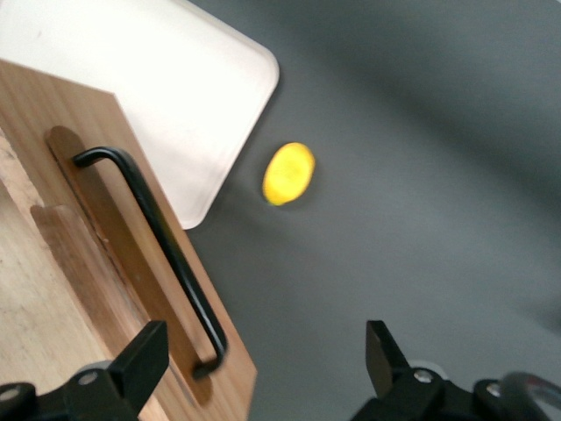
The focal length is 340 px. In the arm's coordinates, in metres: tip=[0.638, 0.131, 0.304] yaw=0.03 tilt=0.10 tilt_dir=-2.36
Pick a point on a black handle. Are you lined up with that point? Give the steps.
Black handle: at (92, 155)
Where the gripper would land: (295, 203)
Offset right in the image: about -0.102 m
Offset up in the image: about 0.078 m
Image right, in the arm's axes = (cos(yaw), sin(yaw)) = (cos(0.03), sin(0.03)) = (1.000, 0.030)
Image up, in the arm's axes = (-sin(yaw), cos(yaw)) = (-0.030, 1.000)
Move = offset right * image right + offset up * image up = -0.102 * (1.000, 0.030) + 0.078 * (-0.030, 1.000) = (-0.104, 0.075) m
Goal = tip + move = (0.638, 0.131) + (-0.104, 0.075) = (0.534, 0.206) m
Length of the move = sqrt((-0.104)^2 + 0.075^2) = 0.128 m
Lined up (within 0.02 m)? 0.128 >= 0.02, so no
